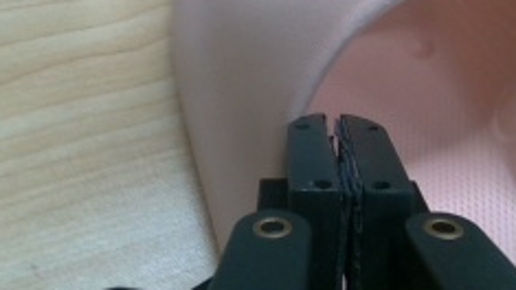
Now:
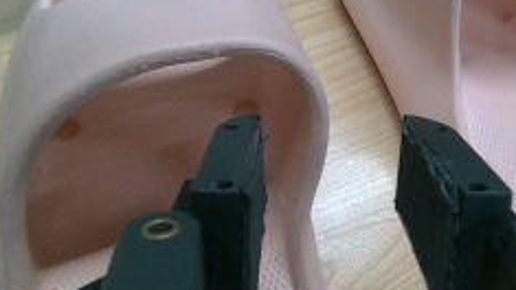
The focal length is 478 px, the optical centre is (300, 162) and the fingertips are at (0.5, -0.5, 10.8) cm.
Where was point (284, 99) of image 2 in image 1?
[504, 33]
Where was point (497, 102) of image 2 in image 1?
out of view
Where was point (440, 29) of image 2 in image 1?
out of view
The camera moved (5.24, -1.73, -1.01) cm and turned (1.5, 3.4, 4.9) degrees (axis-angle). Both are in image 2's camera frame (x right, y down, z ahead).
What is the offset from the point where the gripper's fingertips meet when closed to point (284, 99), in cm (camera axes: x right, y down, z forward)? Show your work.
Match in image 1: (504, 33)
Lens distortion: small
With the camera's turn undone = (504, 33) rotated by (-1.5, -3.4, -4.9) degrees = (459, 34)
Parallax in x = 459 - 284 = 175 px
Pixels from centre = 459 - 300 = 159 px
Depth = (focal length * move right - pixels from centre * move ahead) / parallax = (478 * 5.24 - 159 * (-1.01)) / 175 = (2504.72 - (-160.59)) / 175 = 2665.31 / 175 = 15.2 cm
Right of the camera = (x - centre x) * depth / focal length = (284 - 300) * 15.2 / 478 = -0.5 cm
Down from the camera = (y - centre y) * depth / focal length = (99 - 162) * 15.2 / 478 = -2.0 cm
Offset = (right, down, depth) - fingertips = (-0.5, -2.0, 15.2) - (0.5, -0.5, 10.8) = (-1.0, -1.5, 4.4) cm
Between the fingers? no
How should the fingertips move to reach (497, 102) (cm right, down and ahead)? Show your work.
Match in image 1: out of view, so can't triangulate
Estimated depth: about 21.1 cm
Right of the camera = (x - centre x) * depth / focal length = (497 - 300) * 21.1 / 478 = 8.7 cm
Down from the camera = (y - centre y) * depth / focal length = (102 - 162) * 21.1 / 478 = -2.6 cm
Offset = (right, down, depth) - fingertips = (8.7, -2.6, 21.1) - (0.5, -0.5, 10.8) = (8.2, -2.1, 10.3) cm
Between the fingers? no
